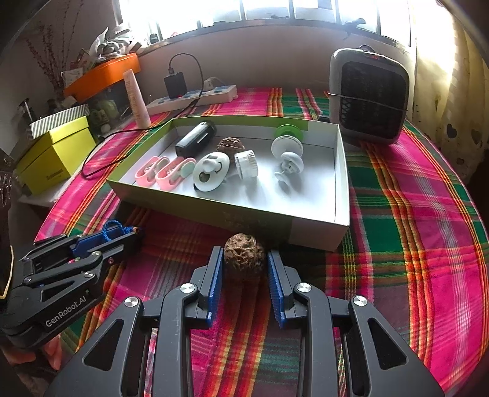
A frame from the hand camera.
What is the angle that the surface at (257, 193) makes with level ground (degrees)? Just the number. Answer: 0
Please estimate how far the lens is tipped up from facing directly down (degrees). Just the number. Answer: 43
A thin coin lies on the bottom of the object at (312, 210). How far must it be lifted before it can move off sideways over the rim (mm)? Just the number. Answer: 34
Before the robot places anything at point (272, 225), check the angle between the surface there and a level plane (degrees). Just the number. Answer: 89
